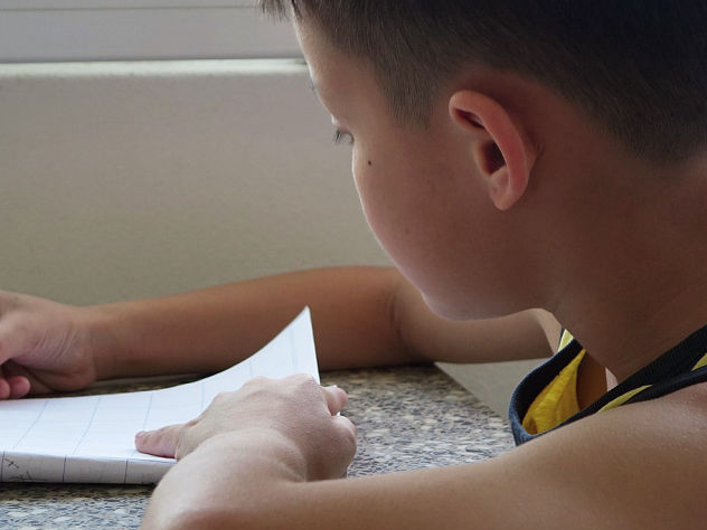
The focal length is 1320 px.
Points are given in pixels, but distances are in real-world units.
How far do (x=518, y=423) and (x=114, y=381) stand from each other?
34 centimetres

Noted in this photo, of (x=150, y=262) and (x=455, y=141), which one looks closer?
(x=455, y=141)

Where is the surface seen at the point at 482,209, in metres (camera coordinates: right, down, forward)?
(0.06, -0.03, 0.64)

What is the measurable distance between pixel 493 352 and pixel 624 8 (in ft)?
1.37

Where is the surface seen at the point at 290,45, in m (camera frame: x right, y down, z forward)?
(-0.05, -0.19, 1.14)

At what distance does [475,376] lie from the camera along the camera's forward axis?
3.85 feet

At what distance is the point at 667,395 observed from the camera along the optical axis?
529mm

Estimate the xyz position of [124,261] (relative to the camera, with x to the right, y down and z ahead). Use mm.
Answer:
(-192, -3, 1112)

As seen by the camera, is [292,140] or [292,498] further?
[292,140]

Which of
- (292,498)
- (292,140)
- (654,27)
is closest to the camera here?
(292,498)

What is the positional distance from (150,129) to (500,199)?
547 mm

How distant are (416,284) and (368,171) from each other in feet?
0.21

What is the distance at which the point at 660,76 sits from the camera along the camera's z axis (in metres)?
0.61

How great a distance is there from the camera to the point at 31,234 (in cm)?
110

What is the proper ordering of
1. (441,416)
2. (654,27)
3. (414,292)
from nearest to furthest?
(654,27)
(441,416)
(414,292)

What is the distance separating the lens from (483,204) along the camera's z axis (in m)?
0.64

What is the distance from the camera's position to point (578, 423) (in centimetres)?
51

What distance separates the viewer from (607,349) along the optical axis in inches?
26.5

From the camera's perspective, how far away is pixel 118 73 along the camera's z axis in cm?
110

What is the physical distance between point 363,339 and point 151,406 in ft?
0.65

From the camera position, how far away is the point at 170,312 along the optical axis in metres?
0.96

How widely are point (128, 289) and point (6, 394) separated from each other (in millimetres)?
264

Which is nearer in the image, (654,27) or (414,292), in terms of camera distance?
(654,27)
